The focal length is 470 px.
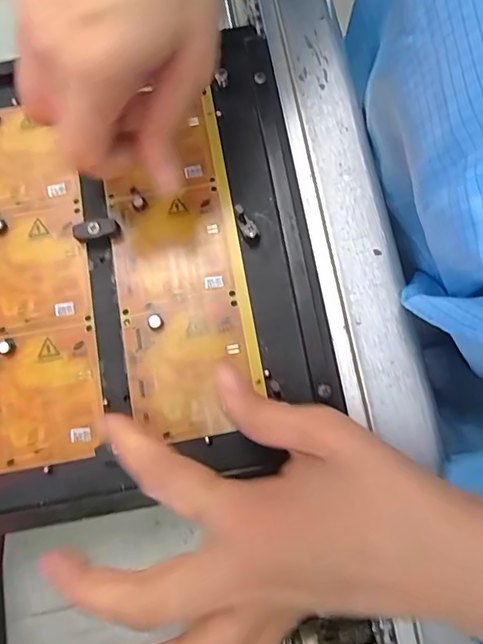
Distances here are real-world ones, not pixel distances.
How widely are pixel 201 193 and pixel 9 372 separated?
0.487 feet

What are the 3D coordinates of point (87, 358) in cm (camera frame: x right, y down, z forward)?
(-8.6, 2.0, 26.1)

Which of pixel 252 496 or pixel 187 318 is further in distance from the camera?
pixel 187 318

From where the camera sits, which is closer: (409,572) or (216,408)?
(409,572)

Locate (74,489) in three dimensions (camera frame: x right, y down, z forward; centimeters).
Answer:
(-8.7, 8.7, 25.1)

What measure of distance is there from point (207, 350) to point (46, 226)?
0.121 metres

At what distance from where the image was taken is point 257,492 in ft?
0.609

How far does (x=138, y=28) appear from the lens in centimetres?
16.8

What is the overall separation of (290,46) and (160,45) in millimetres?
135

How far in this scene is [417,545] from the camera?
0.583 ft

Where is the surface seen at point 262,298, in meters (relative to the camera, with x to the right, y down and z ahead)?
(0.012, -0.014, 0.267)

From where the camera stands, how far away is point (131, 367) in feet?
0.857

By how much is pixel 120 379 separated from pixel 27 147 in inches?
6.02

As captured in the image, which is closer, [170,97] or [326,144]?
[170,97]

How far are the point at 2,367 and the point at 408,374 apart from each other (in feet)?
0.726

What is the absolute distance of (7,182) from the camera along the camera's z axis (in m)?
0.275

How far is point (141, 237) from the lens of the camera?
272mm

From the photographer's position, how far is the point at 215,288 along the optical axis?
268 millimetres

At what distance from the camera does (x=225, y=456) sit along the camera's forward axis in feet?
0.823

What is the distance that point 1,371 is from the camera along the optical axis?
0.260m

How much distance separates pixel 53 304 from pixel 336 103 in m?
0.207
